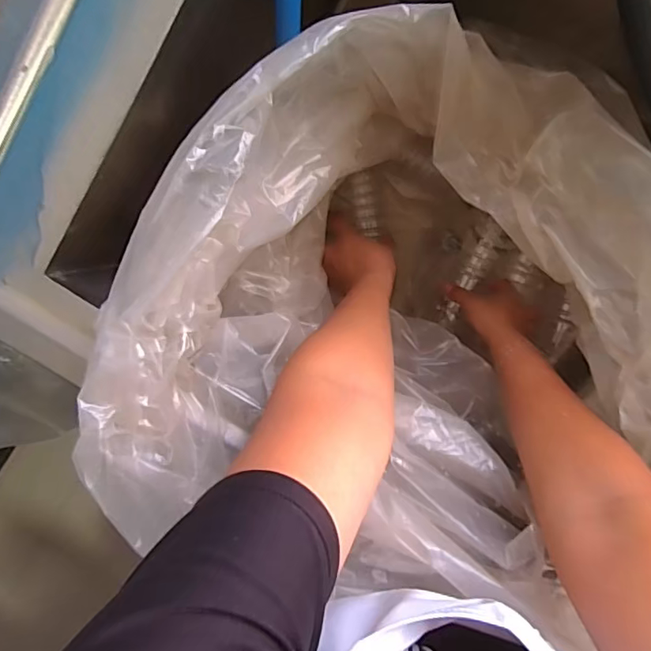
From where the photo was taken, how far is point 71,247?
1.211 ft

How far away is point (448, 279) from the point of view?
25.01 inches

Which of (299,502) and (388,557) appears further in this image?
(388,557)

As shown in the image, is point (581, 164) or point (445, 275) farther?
point (445, 275)

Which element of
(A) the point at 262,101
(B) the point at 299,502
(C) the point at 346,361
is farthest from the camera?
(C) the point at 346,361

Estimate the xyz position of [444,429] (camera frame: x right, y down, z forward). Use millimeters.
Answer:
(104, 90, 437)

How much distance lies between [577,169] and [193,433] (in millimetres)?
399

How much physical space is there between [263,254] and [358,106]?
0.524ft

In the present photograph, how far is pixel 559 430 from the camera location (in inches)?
15.66

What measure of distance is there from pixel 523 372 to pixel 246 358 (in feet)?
0.845

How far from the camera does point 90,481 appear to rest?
0.968 feet

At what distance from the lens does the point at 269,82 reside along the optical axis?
0.313 m

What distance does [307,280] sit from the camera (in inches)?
20.75

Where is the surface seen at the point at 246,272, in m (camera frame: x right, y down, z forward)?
(-0.072, -0.049, 0.464)

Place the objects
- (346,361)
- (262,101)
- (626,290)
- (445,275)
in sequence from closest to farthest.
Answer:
(262,101), (346,361), (626,290), (445,275)

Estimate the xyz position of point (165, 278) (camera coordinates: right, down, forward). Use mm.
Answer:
(-95, -28, 300)

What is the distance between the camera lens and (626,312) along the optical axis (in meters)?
0.419

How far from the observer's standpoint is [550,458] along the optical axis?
39.4 centimetres

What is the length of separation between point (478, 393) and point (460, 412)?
1.06 inches

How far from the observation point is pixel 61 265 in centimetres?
37.1

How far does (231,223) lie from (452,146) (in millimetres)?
240

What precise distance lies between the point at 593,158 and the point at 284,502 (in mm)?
402

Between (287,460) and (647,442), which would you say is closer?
(287,460)
